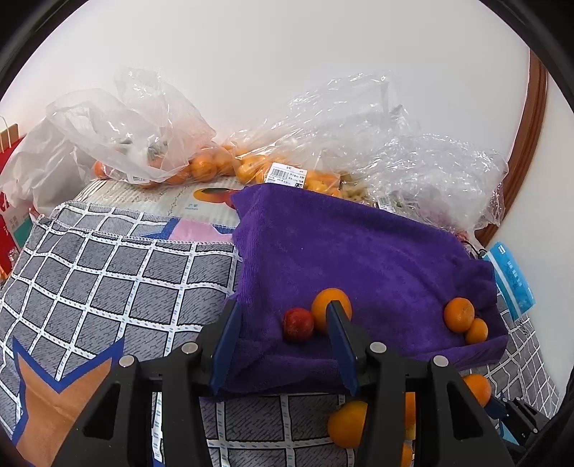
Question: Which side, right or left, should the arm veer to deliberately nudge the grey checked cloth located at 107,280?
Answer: left

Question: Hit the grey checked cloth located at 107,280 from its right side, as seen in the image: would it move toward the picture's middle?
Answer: no

